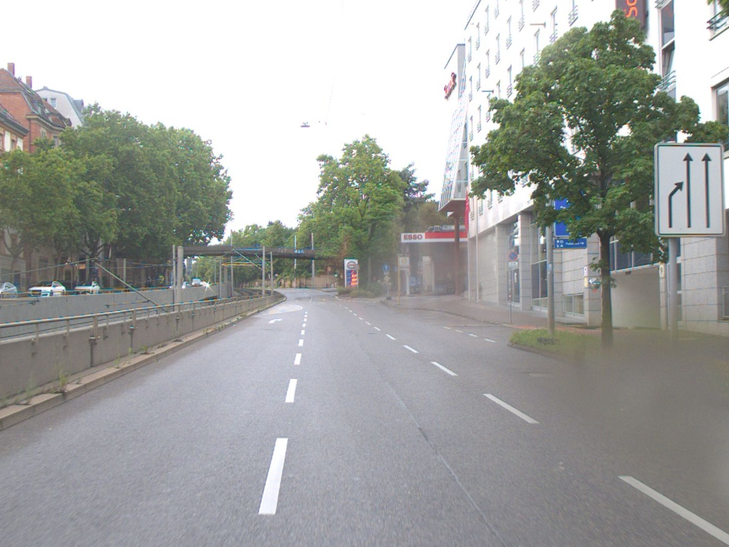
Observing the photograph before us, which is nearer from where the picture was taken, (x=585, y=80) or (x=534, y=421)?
(x=534, y=421)

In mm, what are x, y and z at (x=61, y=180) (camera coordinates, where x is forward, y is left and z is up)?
(77383, 26577, 7817)

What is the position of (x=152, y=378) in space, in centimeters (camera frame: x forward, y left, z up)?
(1437, 347, -164)

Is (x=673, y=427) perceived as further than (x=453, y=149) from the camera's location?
No

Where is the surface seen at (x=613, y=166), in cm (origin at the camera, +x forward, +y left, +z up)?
(2030, -571, 235)

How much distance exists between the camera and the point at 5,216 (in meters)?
73.5

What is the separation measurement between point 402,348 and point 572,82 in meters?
7.50

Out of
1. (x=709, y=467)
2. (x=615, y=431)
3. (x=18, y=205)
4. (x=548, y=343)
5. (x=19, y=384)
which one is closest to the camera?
(x=709, y=467)

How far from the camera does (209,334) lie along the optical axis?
91.6ft

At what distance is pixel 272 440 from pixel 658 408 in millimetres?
5469

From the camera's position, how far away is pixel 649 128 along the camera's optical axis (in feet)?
61.7

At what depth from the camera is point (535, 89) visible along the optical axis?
19704 mm

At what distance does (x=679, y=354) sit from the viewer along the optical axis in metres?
18.4

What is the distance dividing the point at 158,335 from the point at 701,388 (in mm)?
13582

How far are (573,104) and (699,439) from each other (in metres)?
12.0

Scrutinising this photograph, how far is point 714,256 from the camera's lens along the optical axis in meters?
26.3

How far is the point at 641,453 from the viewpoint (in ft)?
27.4

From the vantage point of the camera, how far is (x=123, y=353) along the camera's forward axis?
1784 cm

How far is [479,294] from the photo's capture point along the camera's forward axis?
64.9m

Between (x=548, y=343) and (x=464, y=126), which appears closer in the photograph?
(x=548, y=343)

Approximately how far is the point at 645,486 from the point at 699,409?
196 inches

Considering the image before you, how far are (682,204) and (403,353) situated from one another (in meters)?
7.37

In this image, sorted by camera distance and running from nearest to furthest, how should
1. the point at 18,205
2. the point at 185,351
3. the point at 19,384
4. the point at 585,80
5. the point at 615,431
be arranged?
the point at 615,431 < the point at 19,384 < the point at 585,80 < the point at 185,351 < the point at 18,205
